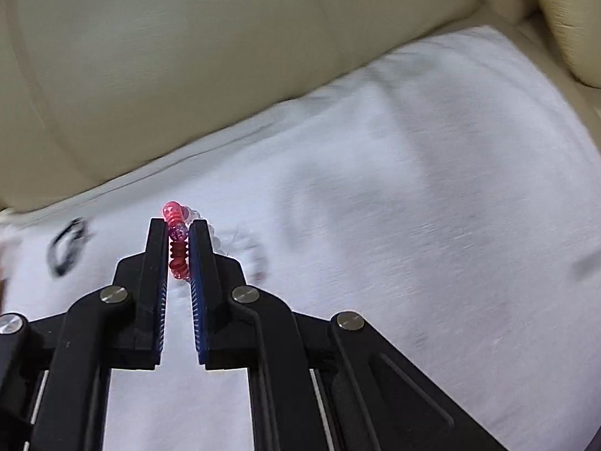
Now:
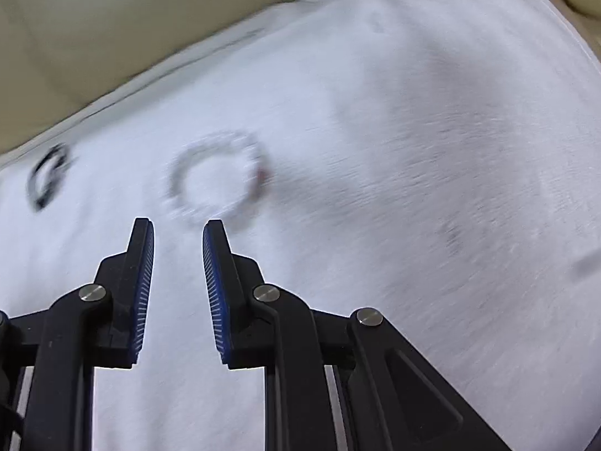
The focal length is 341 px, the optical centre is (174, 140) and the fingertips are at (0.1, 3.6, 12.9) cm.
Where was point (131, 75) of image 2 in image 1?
[147, 160]
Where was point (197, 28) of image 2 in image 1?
[209, 120]
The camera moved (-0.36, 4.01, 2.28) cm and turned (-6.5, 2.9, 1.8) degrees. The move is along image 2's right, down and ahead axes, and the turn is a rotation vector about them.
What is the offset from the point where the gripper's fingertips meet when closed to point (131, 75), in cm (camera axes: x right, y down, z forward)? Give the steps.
Same point in image 1: (147, 160)
Lens distortion: small
With the camera's turn undone = (147, 160) rotated by (6.5, -2.9, -1.8) degrees = (130, 122)
Disparity in y = 122 - 75 = 47 px
Pixels from centre = 122 - 140 = -18 px
Depth = (focal length * move down - pixels from centre * move ahead) / disparity = (341 * 4.01 - (-18) * 2.28) / 47 = (1367.41 - (-41.04)) / 47 = 1408.45 / 47 = 30.0 cm
Right of the camera: about -3.8 cm
Down from the camera: about -5.9 cm
Offset = (right, down, depth) - fingertips = (-3.8, -5.9, 30.0) - (0.1, 3.6, 12.9) = (-3.9, -9.5, 17.1) cm
Is that point where the fingertips would close? no
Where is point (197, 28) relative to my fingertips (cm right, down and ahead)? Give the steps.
Same point in image 1: (209, 120)
Lens distortion: too large to triangulate
Estimated depth: about 26.2 cm
Right of the camera: about 1.9 cm
Down from the camera: about -9.0 cm
Offset = (right, down, depth) - fingertips = (1.9, -9.0, 26.2) - (0.1, 3.6, 12.9) = (1.8, -12.6, 13.3) cm
Is that point where the fingertips would close? no
